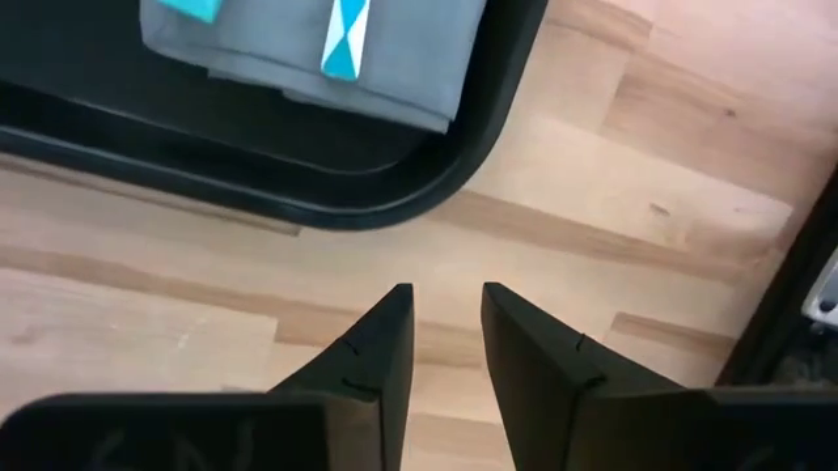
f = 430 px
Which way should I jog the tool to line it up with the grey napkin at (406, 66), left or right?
left
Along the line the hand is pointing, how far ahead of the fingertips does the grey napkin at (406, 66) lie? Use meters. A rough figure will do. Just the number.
0.09
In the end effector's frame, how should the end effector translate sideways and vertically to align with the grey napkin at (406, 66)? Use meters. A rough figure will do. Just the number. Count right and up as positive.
-0.01, 0.06
